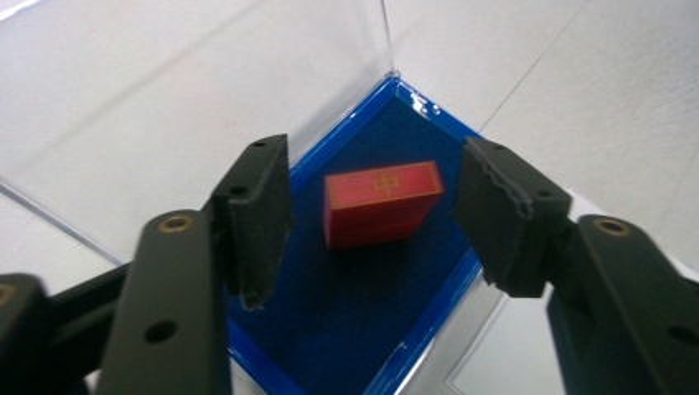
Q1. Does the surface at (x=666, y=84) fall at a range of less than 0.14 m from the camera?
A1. no

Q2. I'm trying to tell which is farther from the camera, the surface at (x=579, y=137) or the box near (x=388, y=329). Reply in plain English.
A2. As for the surface at (x=579, y=137) and the box near (x=388, y=329), the farther away is the surface at (x=579, y=137).

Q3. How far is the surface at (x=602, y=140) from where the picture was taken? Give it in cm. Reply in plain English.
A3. The z-distance from the camera to the surface at (x=602, y=140) is 18.2 cm.

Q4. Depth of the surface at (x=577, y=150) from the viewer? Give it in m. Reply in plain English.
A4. Seen from the camera, the surface at (x=577, y=150) lies at a depth of 0.178 m.

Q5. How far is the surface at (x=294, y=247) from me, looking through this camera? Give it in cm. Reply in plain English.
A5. Measured from the camera, the surface at (x=294, y=247) is 13.4 cm away.

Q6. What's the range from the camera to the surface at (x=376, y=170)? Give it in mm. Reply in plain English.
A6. Along the camera's viewing axis, the surface at (x=376, y=170) is 103 mm out.

